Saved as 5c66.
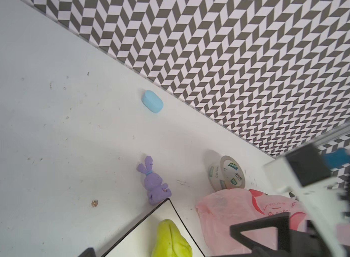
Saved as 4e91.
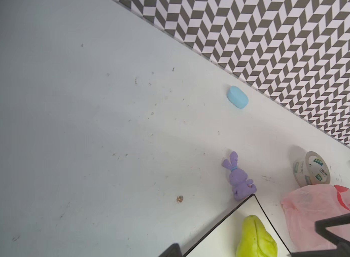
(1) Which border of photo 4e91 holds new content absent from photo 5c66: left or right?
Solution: Left.
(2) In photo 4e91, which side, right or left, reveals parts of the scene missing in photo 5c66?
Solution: Left.
